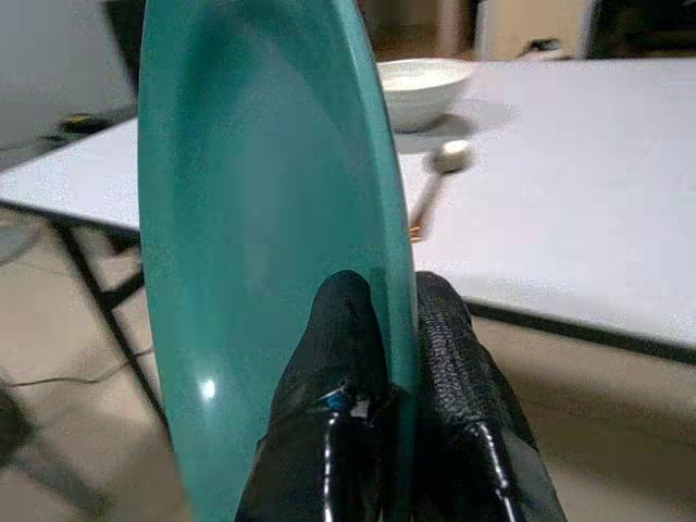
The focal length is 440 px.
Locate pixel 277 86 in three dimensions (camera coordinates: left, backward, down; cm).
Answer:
(1.9, -12.4, -4.6)

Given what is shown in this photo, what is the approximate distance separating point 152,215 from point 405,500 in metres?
0.172

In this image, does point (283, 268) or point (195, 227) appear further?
point (195, 227)

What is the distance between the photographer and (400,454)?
2.48 inches

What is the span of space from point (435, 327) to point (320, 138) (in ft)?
0.192

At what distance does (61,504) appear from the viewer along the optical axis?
2.772ft

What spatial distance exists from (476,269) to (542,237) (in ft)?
0.192

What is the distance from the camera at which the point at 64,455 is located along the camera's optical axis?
934mm

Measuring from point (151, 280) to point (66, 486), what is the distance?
0.903m

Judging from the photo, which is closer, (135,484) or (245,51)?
(245,51)

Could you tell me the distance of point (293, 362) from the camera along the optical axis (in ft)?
0.227

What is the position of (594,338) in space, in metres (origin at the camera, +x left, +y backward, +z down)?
(-0.132, -0.239, 0.046)

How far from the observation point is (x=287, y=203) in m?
0.132

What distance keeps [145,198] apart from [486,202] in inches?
10.05

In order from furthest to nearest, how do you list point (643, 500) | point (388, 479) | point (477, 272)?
point (643, 500) → point (477, 272) → point (388, 479)

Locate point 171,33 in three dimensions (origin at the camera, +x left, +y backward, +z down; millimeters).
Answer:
(58, -146, -72)

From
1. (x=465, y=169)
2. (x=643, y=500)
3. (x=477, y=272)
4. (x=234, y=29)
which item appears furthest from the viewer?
(x=643, y=500)

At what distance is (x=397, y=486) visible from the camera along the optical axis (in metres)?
0.062

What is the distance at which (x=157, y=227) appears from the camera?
19.8 cm

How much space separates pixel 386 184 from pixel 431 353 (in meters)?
0.026

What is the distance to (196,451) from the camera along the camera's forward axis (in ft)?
0.621

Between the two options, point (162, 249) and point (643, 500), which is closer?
point (162, 249)

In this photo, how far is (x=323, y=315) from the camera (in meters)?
0.075
